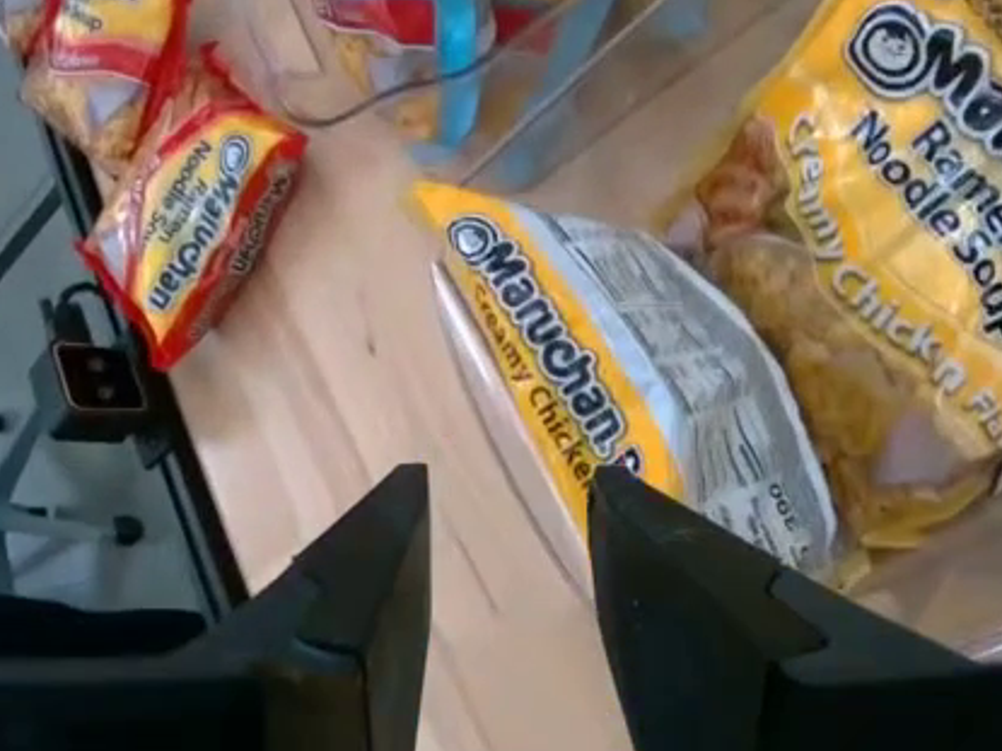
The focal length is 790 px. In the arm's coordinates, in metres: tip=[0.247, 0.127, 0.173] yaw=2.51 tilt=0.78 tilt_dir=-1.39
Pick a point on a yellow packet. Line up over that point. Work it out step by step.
Yellow packet: at (619, 402)
Where the gripper would land: (724, 503)
Error right in the picture ≈ -0.016 m
Error up in the picture ≈ 0.023 m
Picture right, in the arm's axes = (cos(yaw), sin(yaw)) = (cos(2.51), sin(2.51)) = (-0.807, 0.590)
Picture up, in the arm's axes = (-sin(yaw), cos(yaw)) = (-0.590, -0.807)
Move = error right * picture right + error up * picture up = -0.016 * (-0.807, 0.590) + 0.023 * (-0.590, -0.807) = (-0.001, -0.028) m
Goal = tip + move = (0.247, 0.127) + (-0.001, -0.028) = (0.246, 0.099) m
Length of the move = sqrt((-0.001)^2 + (-0.028)^2) = 0.028 m
Lined up already (within 0.02 m)? 0.028 >= 0.02, so no
